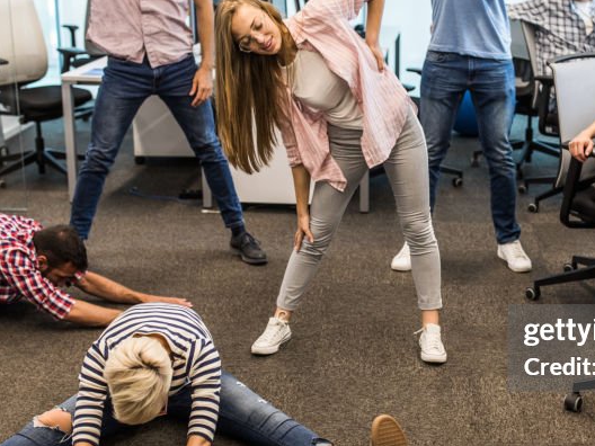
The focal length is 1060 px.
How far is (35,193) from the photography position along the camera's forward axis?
531 centimetres

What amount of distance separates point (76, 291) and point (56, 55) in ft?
14.5

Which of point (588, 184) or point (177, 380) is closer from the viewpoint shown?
point (177, 380)

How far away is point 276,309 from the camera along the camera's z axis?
349 centimetres

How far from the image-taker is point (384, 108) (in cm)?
310

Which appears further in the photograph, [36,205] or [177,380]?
[36,205]

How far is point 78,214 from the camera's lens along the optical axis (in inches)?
163

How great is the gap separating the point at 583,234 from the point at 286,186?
4.49 feet

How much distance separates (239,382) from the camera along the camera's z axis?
2.96 metres

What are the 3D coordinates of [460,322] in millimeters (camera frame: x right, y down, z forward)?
(567, 348, 3652)

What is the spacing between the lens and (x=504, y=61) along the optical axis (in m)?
3.85

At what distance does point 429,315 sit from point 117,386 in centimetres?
130

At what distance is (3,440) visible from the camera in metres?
2.94

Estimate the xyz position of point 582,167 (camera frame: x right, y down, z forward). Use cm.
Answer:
(97, -19, 353)

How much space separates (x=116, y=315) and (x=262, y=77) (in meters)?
1.13

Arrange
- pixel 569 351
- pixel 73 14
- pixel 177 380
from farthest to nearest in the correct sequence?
1. pixel 73 14
2. pixel 569 351
3. pixel 177 380

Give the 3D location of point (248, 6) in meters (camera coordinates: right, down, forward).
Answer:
(-0.13, -0.58, 2.84)

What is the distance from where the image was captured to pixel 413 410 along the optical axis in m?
3.06

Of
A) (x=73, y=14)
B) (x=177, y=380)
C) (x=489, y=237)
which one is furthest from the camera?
(x=73, y=14)

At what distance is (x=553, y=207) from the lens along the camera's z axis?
4.96 meters

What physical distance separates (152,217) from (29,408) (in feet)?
6.07

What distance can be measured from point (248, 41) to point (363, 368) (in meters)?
1.12

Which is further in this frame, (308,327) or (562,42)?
(562,42)
